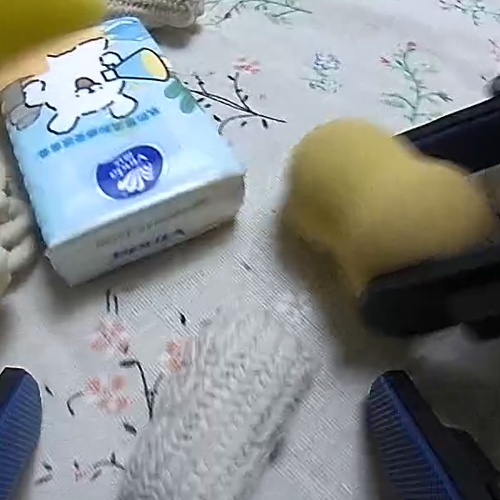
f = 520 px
If I tell a helper to swap the blue tissue pack with the white knitted roll, in which direction would they carry the blue tissue pack across the image, left or right? Answer in JSON.
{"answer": "right"}
Looking through the camera, which side of the blue tissue pack does the white knitted roll not sit on, left or right? Answer in JSON.
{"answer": "left"}
If detections are sorted by top-left-origin y in descending order, which comes first, the white knitted roll or the blue tissue pack? Answer in JSON.
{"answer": "the white knitted roll"}
Suppose the photo is turned upside down. Does the blue tissue pack end up nearer the bottom than the white knitted roll? Answer in JSON.
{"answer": "yes"}
